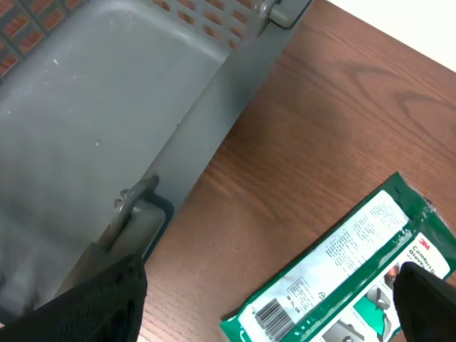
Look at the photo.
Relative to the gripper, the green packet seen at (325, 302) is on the right.
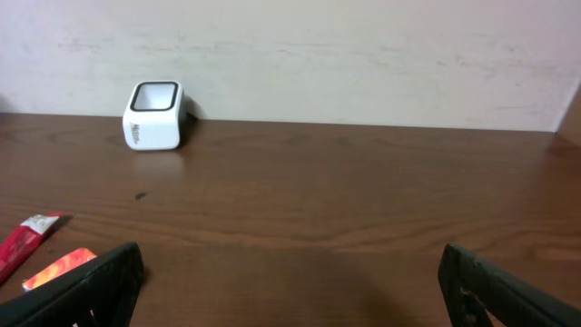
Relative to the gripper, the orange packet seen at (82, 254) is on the left.
